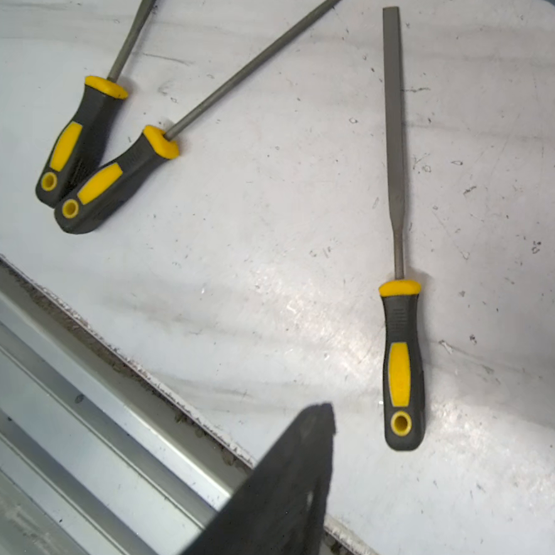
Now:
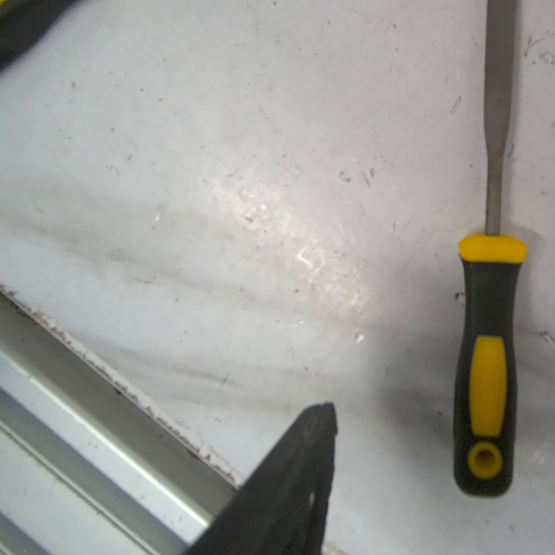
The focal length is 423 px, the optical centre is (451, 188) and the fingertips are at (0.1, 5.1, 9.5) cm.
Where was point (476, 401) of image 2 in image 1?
[393, 384]
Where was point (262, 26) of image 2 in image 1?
[261, 170]
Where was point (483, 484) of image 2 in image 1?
[402, 440]
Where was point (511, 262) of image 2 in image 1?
[410, 293]
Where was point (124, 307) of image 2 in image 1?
[183, 352]
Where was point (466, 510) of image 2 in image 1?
[402, 471]
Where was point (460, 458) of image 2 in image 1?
[386, 424]
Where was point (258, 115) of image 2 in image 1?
[261, 222]
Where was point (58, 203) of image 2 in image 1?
[144, 289]
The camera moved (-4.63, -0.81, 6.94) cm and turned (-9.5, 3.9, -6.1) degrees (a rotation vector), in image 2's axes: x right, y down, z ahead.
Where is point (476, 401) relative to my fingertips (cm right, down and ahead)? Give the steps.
In image 1: (393, 384)
Lens distortion: small
Without the rotation = (393, 384) rotated by (9.5, -3.9, 6.1) degrees = (352, 298)
Shift in x = 352 - 476 = -124 px
Pixels from centre = 352 - 451 = -99 px
Depth = (focal length * move right - pixels from centre * move ahead) / shift = (423 * (-4.63) - (-99) * 6.94) / (-124) = (-1958.49 - (-687.06)) / (-124) = -1271.43 / (-124) = 10.3 cm
Right of the camera: about 0.6 cm
Down from the camera: about 4.8 cm
Offset = (right, down, depth) - fingertips = (0.6, 4.8, 10.3) - (0.1, 5.1, 9.5) = (0.5, -0.3, 0.8) cm
Between the fingers? maybe
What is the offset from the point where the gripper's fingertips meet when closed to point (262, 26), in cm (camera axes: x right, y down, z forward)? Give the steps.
In image 1: (261, 170)
Lens distortion: small, but non-square pixels can throw off triangulation
Depth by eye: about 11.5 cm
Right of the camera: about -5.1 cm
Down from the camera: about -4.1 cm
Offset = (right, down, depth) - fingertips = (-5.1, -4.1, 11.5) - (0.1, 5.1, 9.5) = (-5.2, -9.2, 2.0) cm
Between the fingers? no
